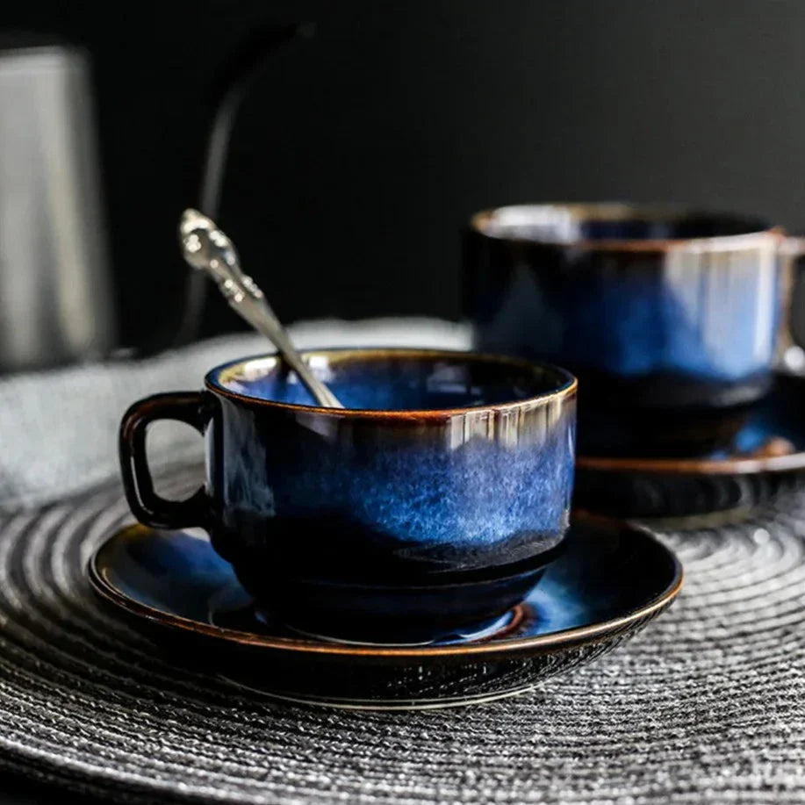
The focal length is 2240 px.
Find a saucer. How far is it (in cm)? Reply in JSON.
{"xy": [387, 673], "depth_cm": 51.2}
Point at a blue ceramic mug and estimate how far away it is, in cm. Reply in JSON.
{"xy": [373, 486], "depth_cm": 51.9}
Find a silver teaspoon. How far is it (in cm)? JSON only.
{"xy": [244, 294], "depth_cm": 61.1}
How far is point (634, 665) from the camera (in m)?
0.572
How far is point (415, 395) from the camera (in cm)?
59.2
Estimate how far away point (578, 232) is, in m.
0.755
